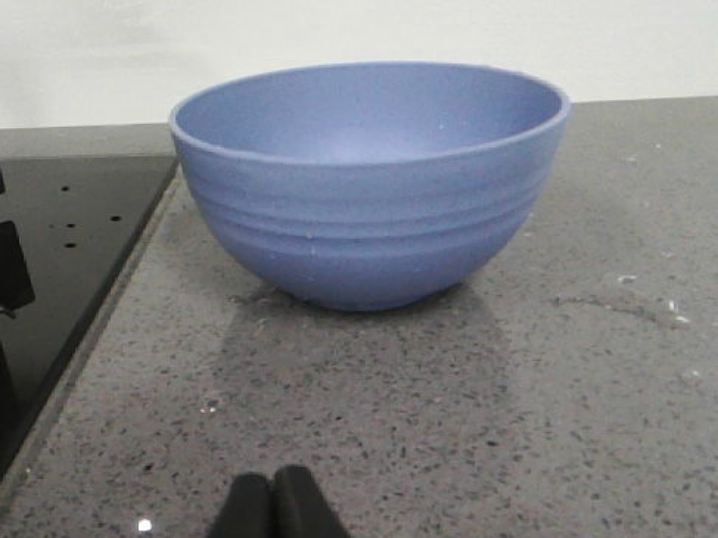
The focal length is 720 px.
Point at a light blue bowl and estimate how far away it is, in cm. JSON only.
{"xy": [361, 186], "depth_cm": 22.2}
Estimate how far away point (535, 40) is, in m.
0.534
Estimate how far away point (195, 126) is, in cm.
30.1
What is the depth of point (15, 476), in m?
0.216
